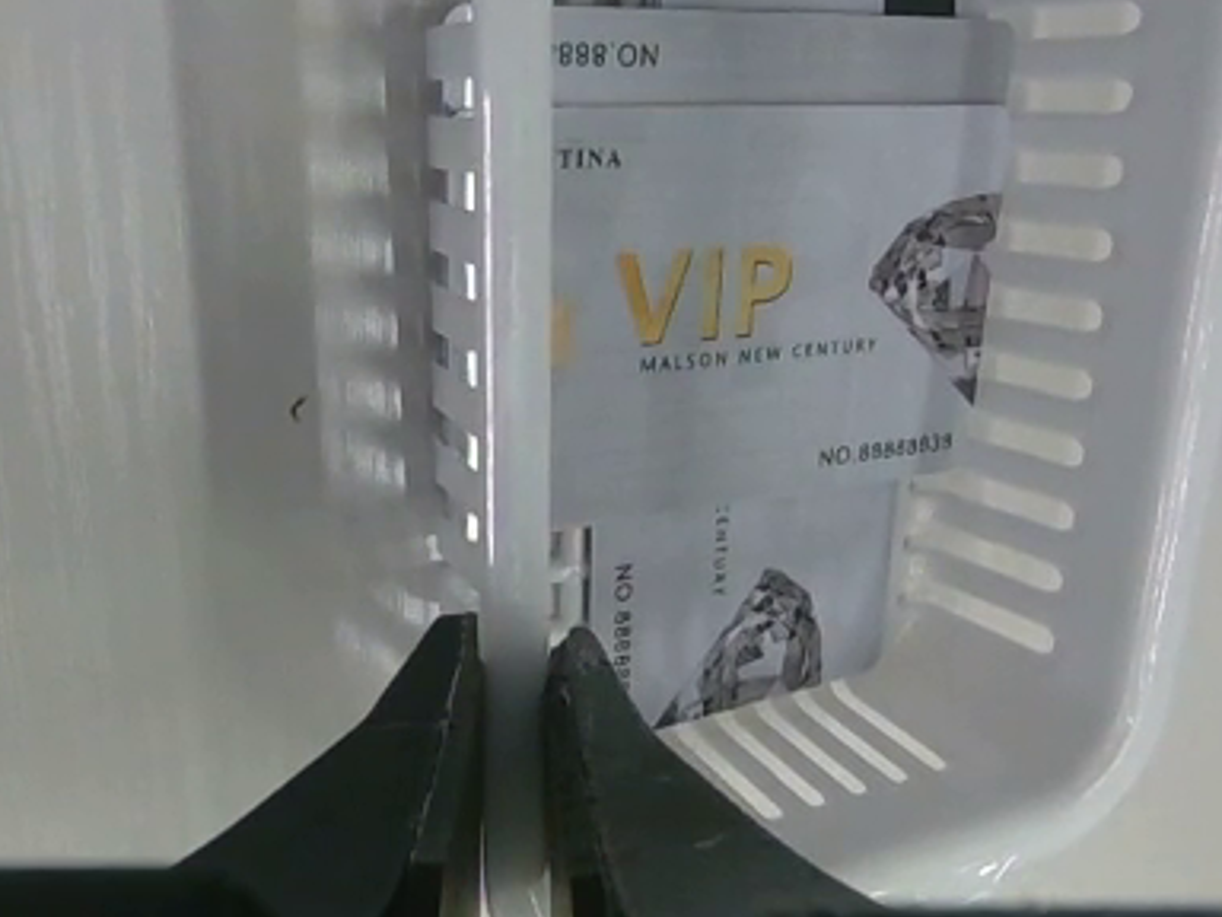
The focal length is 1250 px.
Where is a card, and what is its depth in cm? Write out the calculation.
Position in the image: (774, 281)
Edges: (779, 109), (779, 495)
Apparent span = 495 - 109 = 386 px
True span ~ 5.3 cm
Depth = focal length * true span / apparent span = 1250 * 5.3 / 386 = 17.2 cm
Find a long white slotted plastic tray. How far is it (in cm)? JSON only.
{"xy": [1000, 721], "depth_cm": 19.0}
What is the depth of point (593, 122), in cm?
14.9
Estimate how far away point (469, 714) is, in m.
0.12
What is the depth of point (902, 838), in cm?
17.5
